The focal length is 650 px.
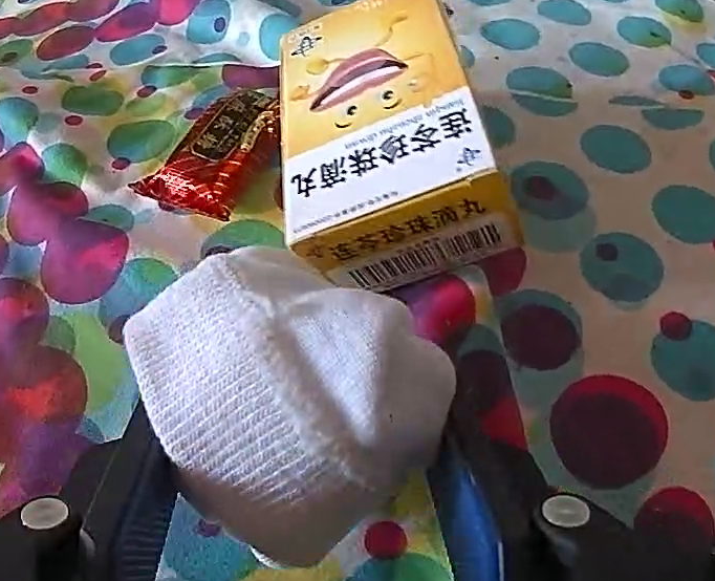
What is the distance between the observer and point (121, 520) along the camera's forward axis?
78 mm

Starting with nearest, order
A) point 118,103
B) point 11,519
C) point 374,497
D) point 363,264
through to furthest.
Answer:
1. point 11,519
2. point 374,497
3. point 363,264
4. point 118,103

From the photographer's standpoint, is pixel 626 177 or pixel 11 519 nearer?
pixel 11 519

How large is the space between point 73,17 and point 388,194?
232mm

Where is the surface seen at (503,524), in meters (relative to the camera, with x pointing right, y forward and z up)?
(0.020, 0.081, -0.031)

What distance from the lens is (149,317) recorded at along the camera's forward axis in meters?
0.11

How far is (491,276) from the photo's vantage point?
0.17m

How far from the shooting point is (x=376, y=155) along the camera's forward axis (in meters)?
0.14

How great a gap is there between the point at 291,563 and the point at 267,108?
0.14 metres

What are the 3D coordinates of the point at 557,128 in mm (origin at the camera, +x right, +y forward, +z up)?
(67, 203, 52)

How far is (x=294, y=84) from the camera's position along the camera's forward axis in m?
0.17

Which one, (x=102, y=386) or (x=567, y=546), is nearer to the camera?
(x=567, y=546)

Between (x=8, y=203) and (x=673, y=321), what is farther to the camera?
(x=8, y=203)

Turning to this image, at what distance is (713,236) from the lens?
0.17 meters

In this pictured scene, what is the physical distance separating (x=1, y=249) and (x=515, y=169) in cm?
16.4

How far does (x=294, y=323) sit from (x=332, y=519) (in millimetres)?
31

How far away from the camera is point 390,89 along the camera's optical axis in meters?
0.15

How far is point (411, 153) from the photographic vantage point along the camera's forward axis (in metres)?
0.14

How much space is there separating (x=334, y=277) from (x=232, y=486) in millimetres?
69

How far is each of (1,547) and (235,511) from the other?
0.04 meters

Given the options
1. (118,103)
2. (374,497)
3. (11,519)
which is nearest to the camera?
(11,519)

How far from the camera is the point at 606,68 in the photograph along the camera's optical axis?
0.737 feet

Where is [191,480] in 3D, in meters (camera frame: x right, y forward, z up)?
(-0.025, 0.094, -0.030)
